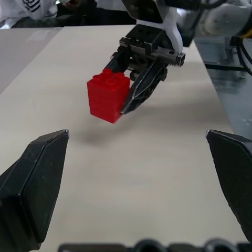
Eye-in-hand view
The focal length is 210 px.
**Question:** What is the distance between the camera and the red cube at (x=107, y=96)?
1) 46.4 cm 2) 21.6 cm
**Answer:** 2)

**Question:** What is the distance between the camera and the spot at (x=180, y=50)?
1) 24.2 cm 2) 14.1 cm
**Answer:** 1)

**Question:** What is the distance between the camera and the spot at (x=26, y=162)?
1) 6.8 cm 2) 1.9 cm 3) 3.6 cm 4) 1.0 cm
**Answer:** 1)

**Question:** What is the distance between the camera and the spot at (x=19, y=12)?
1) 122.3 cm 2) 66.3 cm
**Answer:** 1)

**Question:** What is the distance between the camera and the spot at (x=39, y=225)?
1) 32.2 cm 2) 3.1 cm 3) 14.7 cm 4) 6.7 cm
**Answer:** 4)

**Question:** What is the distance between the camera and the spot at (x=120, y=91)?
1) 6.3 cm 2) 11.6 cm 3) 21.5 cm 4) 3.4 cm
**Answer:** 3)

